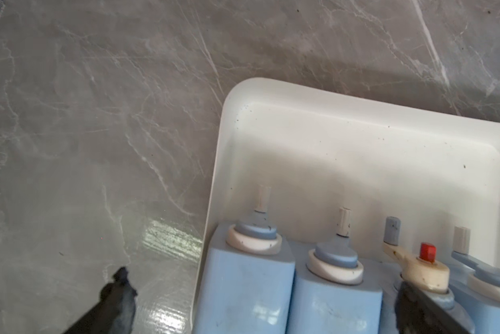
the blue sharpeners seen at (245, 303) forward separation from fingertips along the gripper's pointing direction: 0.035m.
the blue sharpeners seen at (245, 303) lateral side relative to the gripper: Left.
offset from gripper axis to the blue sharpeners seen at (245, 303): 0.013m to the left, 0.054m down.
